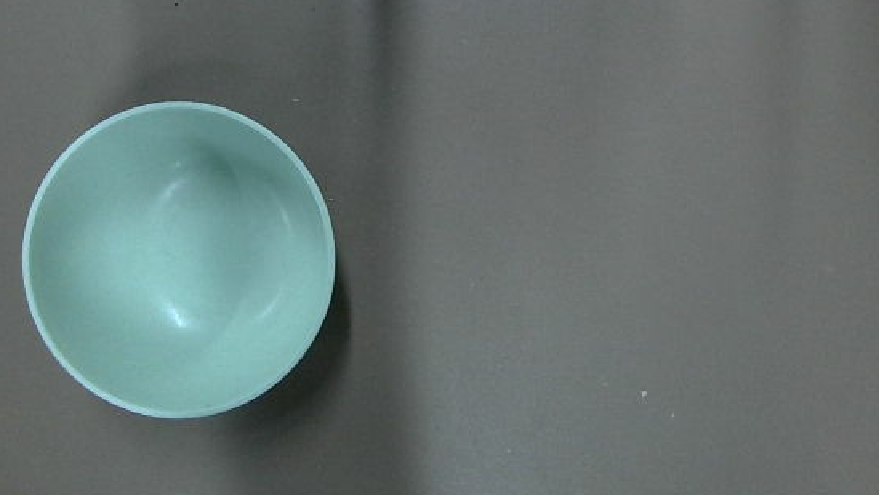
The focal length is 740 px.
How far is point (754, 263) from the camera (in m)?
0.367
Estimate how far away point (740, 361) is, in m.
0.367
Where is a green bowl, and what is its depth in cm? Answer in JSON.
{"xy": [180, 247], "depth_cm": 37.1}
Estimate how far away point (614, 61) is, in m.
0.370
